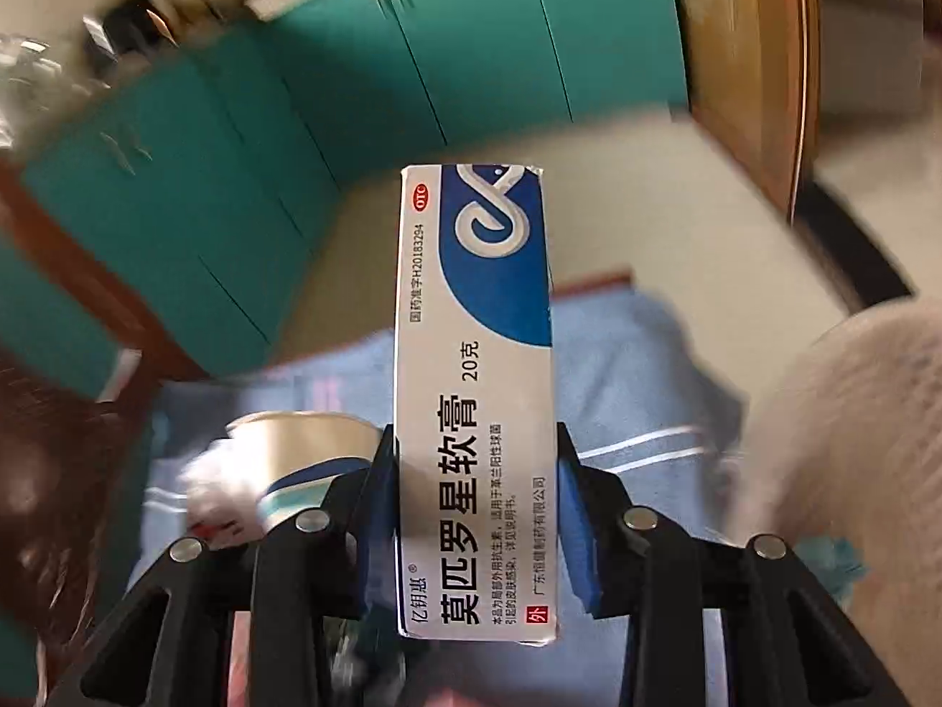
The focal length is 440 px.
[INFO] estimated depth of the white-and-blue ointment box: 0.11 m
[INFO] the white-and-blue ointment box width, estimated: 0.04 m
